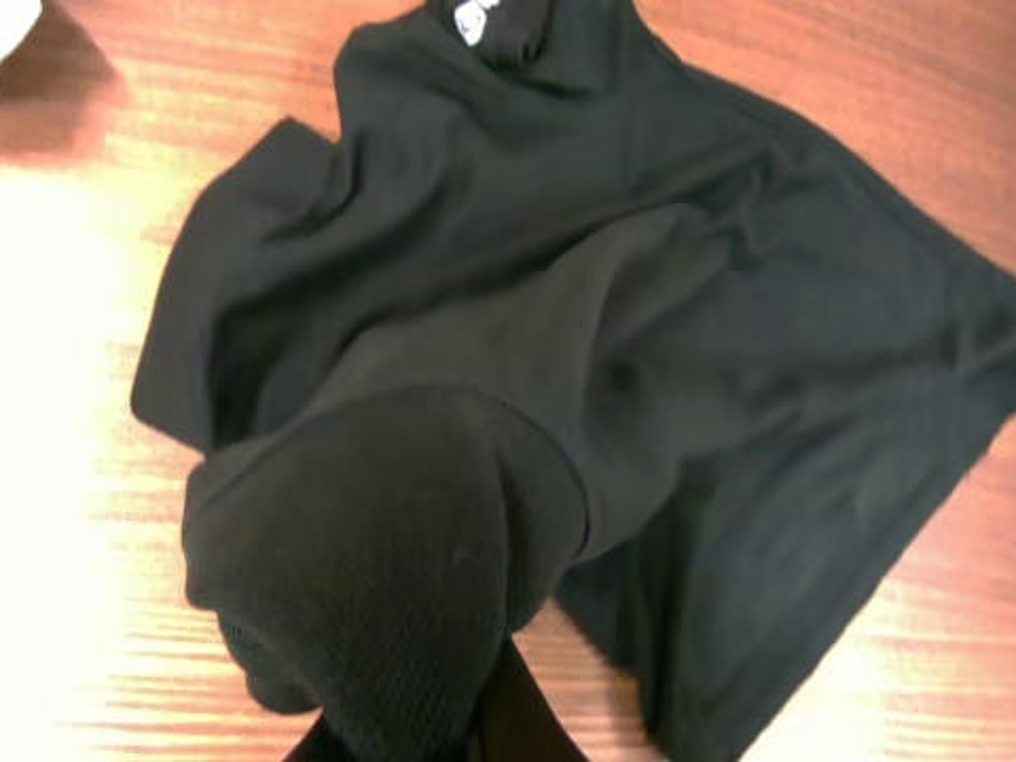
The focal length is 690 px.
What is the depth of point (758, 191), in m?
0.432
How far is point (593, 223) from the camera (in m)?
0.390
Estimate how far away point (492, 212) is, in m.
0.373
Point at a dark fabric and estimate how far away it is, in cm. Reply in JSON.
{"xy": [568, 329], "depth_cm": 37.5}
